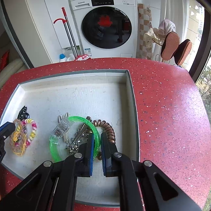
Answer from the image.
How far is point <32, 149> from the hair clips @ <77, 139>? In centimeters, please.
Close to 9.4 centimeters.

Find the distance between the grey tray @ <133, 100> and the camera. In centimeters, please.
Maybe 13.9 centimeters.

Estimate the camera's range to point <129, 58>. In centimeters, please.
Looks like 25.8 centimeters.

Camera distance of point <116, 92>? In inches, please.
The depth is 7.4 inches.

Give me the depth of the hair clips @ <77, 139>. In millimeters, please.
Its depth is about 135 millimeters.

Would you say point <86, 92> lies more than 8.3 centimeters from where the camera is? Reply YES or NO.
YES

